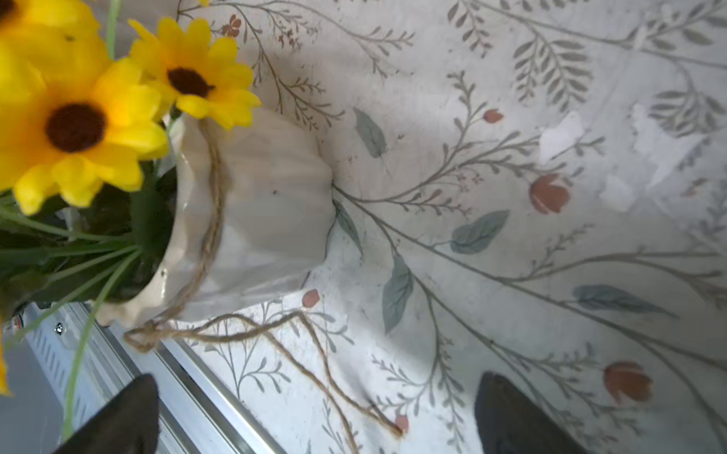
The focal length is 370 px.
Please compute the straight-line distance between the spot at (36, 68) and the spot at (338, 371). (Unit: cm) -> They're about 15.0 cm apart.
What's the 3D distance the spot at (27, 169) to the spot at (79, 420) in cm? -> Just about 31.5 cm.
Depth check: which is nearer the camera, the spot at (36, 68) or the spot at (79, 420)? -> The spot at (36, 68) is nearer the lens.
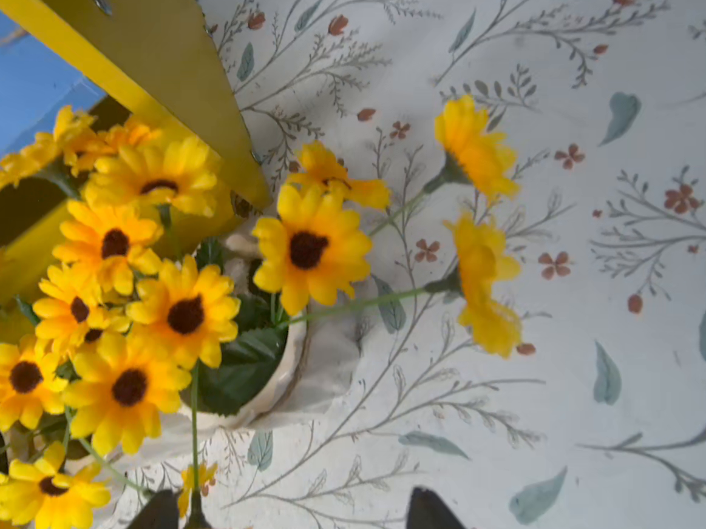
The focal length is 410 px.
Please compute the straight-line distance between the spot at (704, 119) and the spot at (627, 457). (Unit: cm) -> They're about 15.1 cm apart.
What's the 3D distance the spot at (407, 327) to the spot at (151, 163) in cm? -> Just about 16.0 cm.
Depth check: which is nearer the camera, the spot at (151, 163) or the spot at (334, 397)? -> The spot at (151, 163) is nearer the lens.
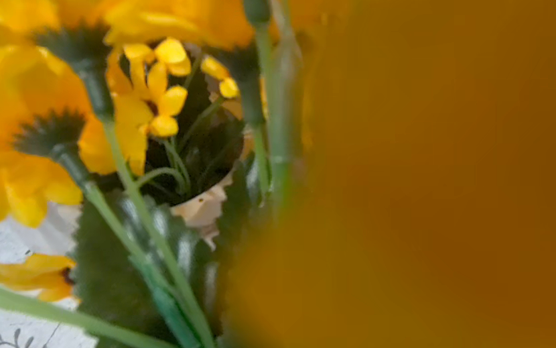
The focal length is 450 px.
Please compute the straight-line distance between the spot at (17, 35) and the spot at (35, 31). (Unit: cm) -> They're about 0.4 cm apart.
What's the 3D distance the spot at (57, 15) to the spot at (58, 169) in cm? -> Just about 3.4 cm.
